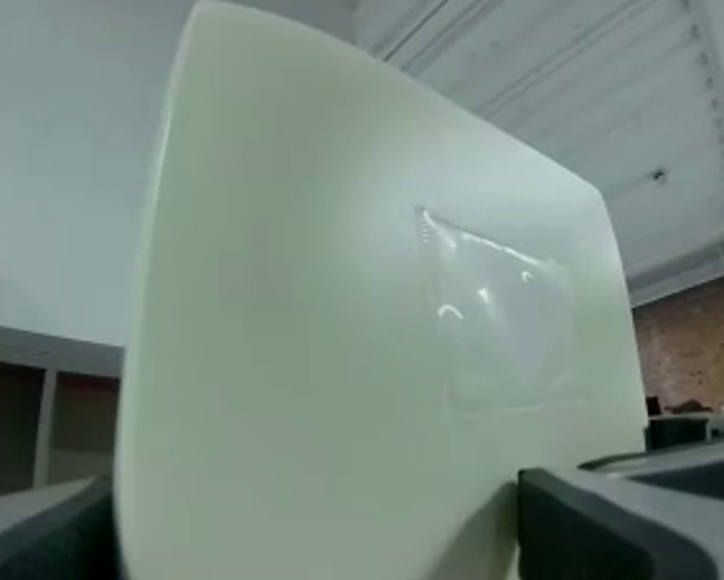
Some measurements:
Question: How much is the distance from point (659,85) to point (506,21) in meters?
Answer: 1.22

Question: Which lies at a shorter distance from the camera: point (661,230) or point (659,85)?
Answer: point (659,85)

Question: is point (90,194) nearer to camera compared to point (671,120)
Answer: Yes.

Question: Which of point (669,197) and point (524,11) is at the greater distance from the camera?
Answer: point (669,197)

Question: Compute the depth of point (506,21) in camera coordinates. (Unit: meters)
Answer: 1.64

